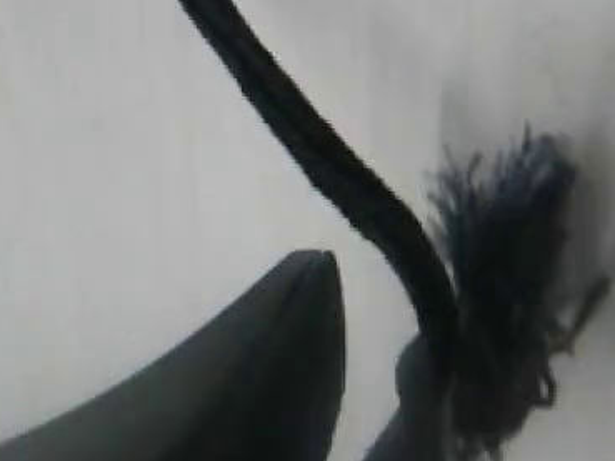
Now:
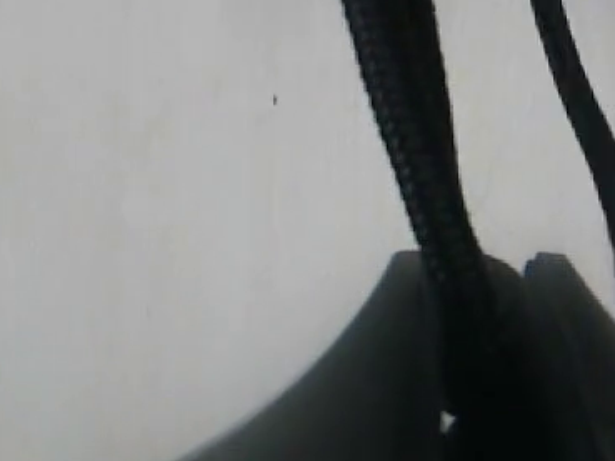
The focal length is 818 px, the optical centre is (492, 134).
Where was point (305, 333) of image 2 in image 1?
[101, 192]
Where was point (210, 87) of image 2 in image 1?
out of view
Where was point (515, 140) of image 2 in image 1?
out of view
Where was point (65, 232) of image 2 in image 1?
out of view
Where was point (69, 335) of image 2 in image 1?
out of view
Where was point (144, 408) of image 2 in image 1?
out of view
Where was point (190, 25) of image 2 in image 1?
out of view
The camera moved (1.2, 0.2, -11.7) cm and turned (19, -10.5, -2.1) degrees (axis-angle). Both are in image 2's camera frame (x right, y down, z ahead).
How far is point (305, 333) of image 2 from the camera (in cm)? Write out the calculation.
Match in image 1: (101, 192)
Lens distortion: small
Without the rotation = (101, 192) rotated by (-19, 10.5, 2.1) degrees = (244, 456)
Shift in y = 456 - 333 = 123 px
Pixels from centre = 456 - 134 = 322 px
Depth = (focal length × move down - pixels from centre × move ahead) / shift = (818 × 0.2 - 322 × (-11.7)) / 123 = (163.6 - (-3767.4)) / 123 = 3931 / 123 = 32.0 cm
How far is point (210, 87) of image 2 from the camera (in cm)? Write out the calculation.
Match in image 1: out of view, so can't triangulate
Estimated depth ≈ 34.5 cm
